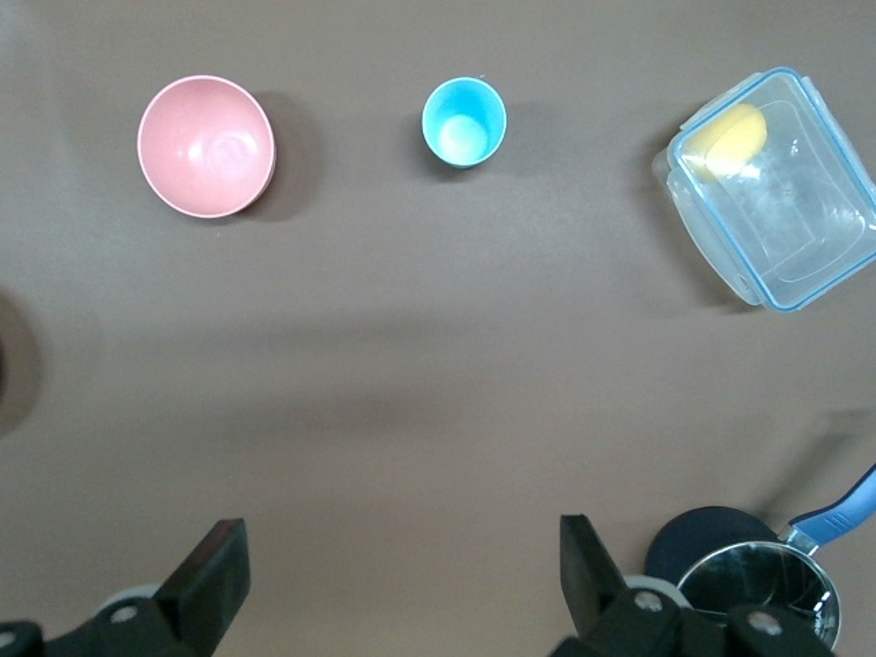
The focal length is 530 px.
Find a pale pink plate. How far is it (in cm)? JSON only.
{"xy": [205, 137], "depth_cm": 54.9}
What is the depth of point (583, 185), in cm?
55.8
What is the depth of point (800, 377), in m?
0.57
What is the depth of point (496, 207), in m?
0.56
